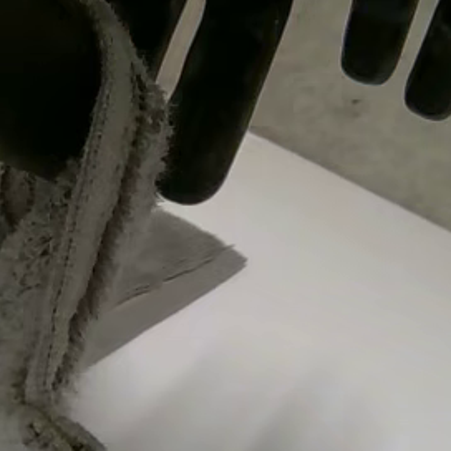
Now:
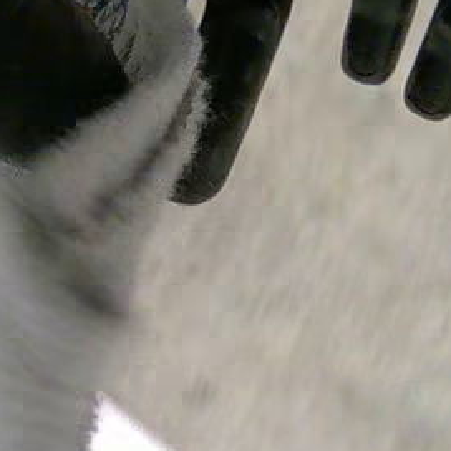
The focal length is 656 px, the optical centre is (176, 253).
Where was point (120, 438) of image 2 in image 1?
[281, 160]
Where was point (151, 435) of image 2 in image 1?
[308, 157]
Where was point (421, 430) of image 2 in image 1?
out of view
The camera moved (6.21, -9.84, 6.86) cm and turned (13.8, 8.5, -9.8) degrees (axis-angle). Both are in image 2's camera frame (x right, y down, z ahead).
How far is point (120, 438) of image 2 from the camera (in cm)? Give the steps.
In image 1: (281, 160)
Lens distortion: small
Corrected for the turn = (281, 160) rotated by (-13.8, -8.5, 9.8) degrees = (183, 329)
Parallax in y = 329 - 438 = -109 px
Pixels from centre = 329 - 253 = 76 px
Depth = (focal length * move down - pixels from centre * move ahead) / parallax = (656 * (-9.84) - 76 * 6.86) / (-109) = (-6455.04 - 521.36) / (-109) = -6976.4 / (-109) = 64.0 cm
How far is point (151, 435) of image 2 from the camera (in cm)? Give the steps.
In image 1: (308, 157)
Lens distortion: small
Corrected for the turn = (308, 157) rotated by (-13.8, -8.5, 9.8) degrees = (209, 331)
Parallax in y = 331 - 435 = -104 px
Pixels from centre = 331 - 253 = 78 px
Depth = (focal length * move down - pixels from centre * move ahead) / parallax = (656 * (-9.84) - 78 * 6.86) / (-104) = (-6455.04 - 535.08) / (-104) = -6990.12 / (-104) = 67.2 cm
